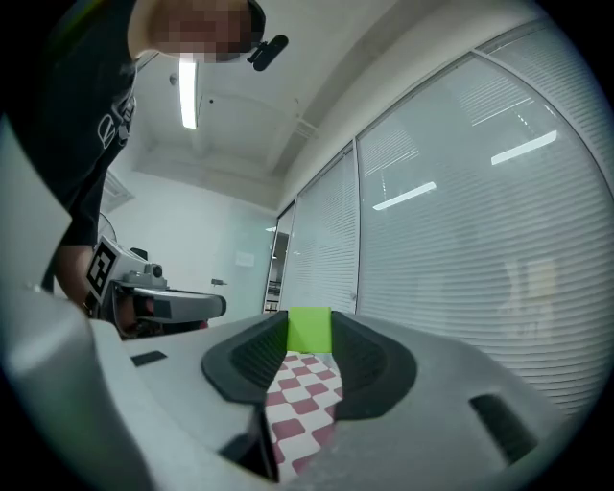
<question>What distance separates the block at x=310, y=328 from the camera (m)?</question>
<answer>0.10 meters</answer>
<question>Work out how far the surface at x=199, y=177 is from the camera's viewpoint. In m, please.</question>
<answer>2.30 meters</answer>
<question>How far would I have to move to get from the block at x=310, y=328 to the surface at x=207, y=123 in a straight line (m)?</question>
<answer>3.46 meters</answer>
